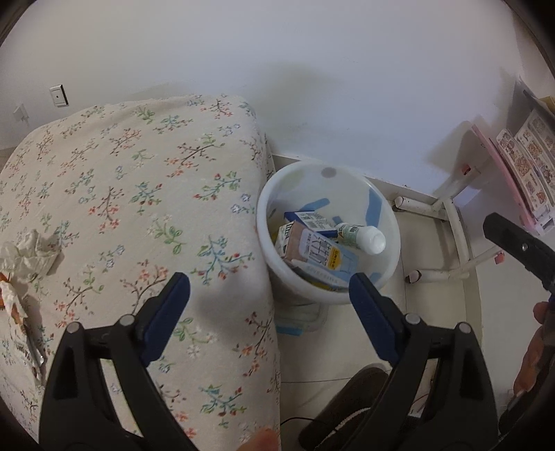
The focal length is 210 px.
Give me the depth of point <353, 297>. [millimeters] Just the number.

103

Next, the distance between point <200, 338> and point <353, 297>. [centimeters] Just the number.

12.1

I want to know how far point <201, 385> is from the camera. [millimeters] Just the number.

122

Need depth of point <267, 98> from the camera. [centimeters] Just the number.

44.8

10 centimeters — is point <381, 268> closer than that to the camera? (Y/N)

N

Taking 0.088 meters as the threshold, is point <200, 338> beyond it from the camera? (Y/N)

Y

